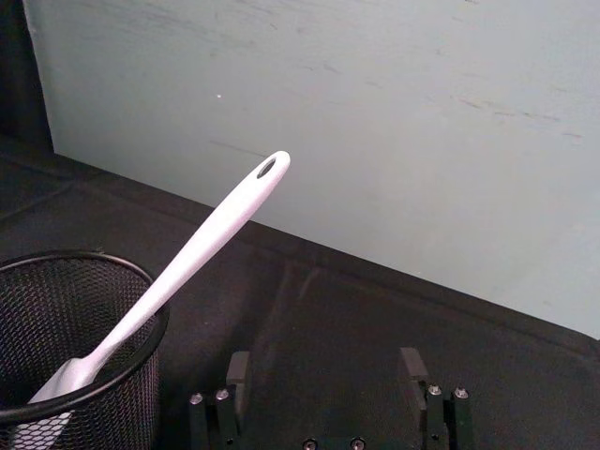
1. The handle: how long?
10.9 cm.
